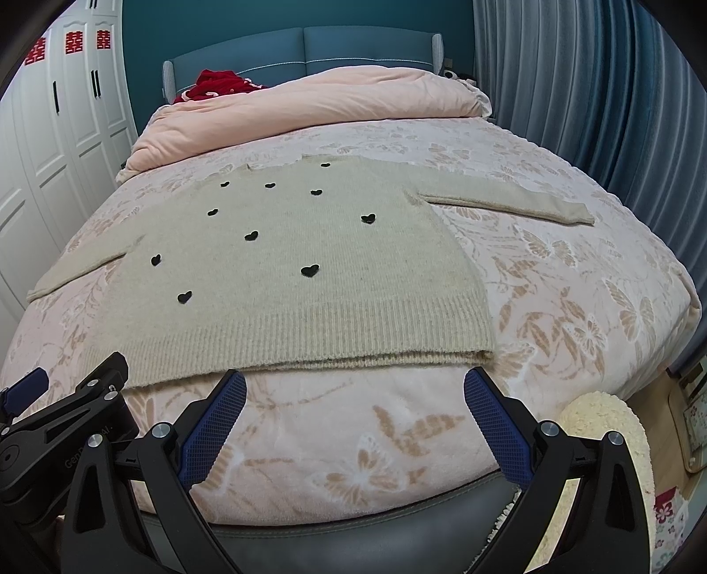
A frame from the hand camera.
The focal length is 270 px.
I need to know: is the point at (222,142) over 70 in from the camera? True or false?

False.

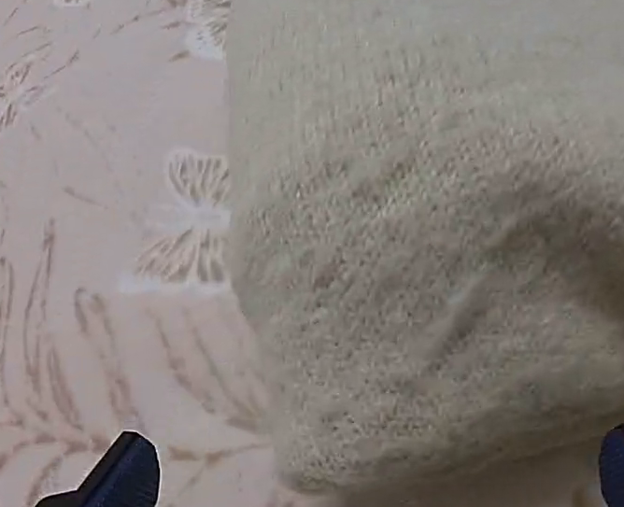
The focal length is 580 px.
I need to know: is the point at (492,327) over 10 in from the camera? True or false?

False.

